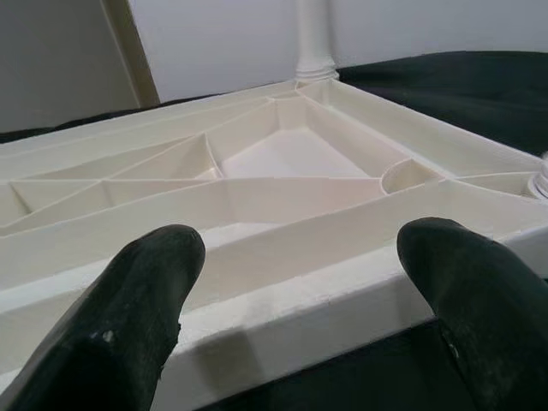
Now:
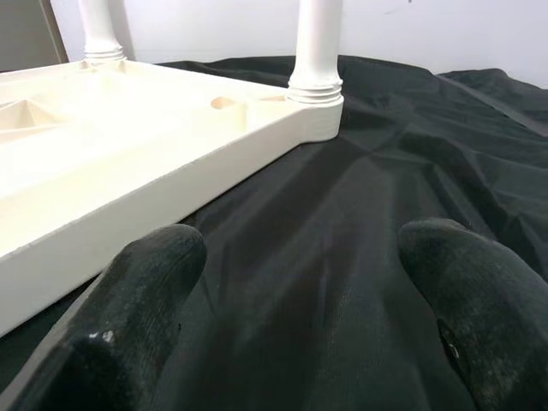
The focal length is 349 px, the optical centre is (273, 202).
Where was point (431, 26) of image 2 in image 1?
out of view
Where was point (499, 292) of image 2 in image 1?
on the gripper
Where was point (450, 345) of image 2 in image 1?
on the gripper
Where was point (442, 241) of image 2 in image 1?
on the gripper
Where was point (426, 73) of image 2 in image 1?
out of view
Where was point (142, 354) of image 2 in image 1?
on the gripper
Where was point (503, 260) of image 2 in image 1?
on the gripper
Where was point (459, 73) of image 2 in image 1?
out of view
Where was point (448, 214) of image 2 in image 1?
out of view
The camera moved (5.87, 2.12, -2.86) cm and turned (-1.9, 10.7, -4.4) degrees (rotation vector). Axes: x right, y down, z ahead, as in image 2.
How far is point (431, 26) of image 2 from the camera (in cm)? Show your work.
Match in image 1: out of view, so can't triangulate
Estimated depth ≈ 46.8 cm
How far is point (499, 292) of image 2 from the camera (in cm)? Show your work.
Match in image 1: it moves with the camera, so can't triangulate
Estimated depth ≈ 6.4 cm
